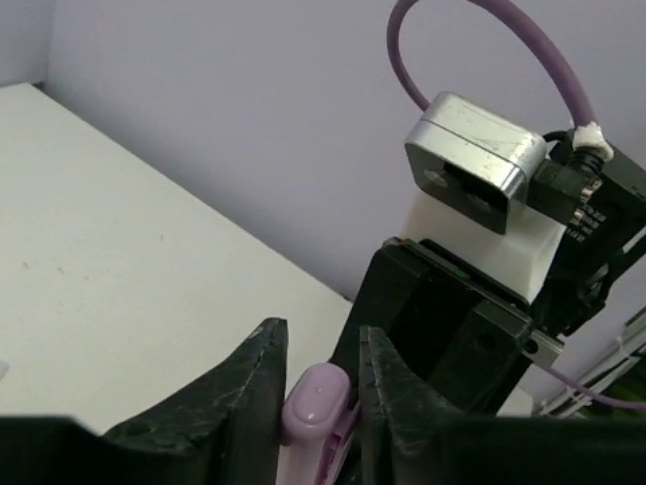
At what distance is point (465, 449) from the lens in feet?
0.115

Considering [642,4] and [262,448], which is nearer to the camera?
[262,448]

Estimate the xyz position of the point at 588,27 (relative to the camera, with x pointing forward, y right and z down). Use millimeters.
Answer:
(584, 294, -238)

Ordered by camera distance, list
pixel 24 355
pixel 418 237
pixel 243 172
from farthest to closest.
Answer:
1. pixel 243 172
2. pixel 24 355
3. pixel 418 237

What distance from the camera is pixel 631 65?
0.581 m

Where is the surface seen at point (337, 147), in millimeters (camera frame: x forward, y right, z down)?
(770, 22, -136)

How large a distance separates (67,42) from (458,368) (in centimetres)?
90.2

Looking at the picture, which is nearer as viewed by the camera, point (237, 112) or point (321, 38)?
point (321, 38)

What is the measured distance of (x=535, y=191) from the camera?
0.172 metres

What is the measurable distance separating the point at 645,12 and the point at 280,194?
0.525 meters

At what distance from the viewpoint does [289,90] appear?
2.506 feet

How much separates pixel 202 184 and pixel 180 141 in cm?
7.5

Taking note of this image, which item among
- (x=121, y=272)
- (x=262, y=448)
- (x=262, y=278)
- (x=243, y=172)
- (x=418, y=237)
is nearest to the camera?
(x=262, y=448)

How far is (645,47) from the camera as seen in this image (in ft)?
1.866

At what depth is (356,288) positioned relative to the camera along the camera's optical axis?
85.9cm

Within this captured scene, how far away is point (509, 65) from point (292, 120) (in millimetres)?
307

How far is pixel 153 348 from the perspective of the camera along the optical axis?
60.9 centimetres

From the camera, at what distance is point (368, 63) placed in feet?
2.309

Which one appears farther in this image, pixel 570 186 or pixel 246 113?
pixel 246 113

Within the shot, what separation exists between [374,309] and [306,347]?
1.723 feet

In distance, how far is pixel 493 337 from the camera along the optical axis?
180 millimetres

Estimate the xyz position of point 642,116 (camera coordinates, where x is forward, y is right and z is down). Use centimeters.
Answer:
(59.6, 36.7, -14.5)

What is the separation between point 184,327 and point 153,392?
10.4 cm
